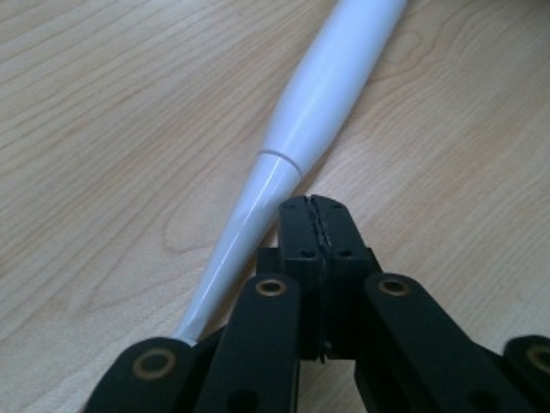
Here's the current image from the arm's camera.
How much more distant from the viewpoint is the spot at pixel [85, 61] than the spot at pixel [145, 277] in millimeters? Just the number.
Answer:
31
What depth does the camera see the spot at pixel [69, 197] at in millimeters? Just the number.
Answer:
123
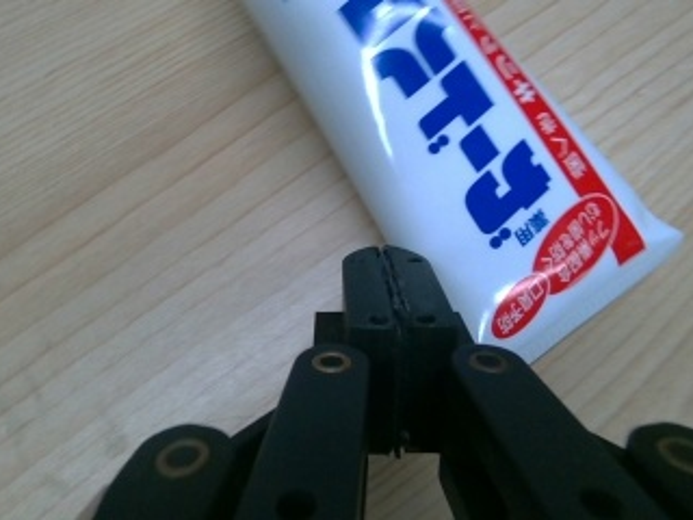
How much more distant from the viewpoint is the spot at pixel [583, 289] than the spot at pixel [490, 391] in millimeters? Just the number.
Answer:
36
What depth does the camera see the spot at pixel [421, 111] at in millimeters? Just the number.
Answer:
106
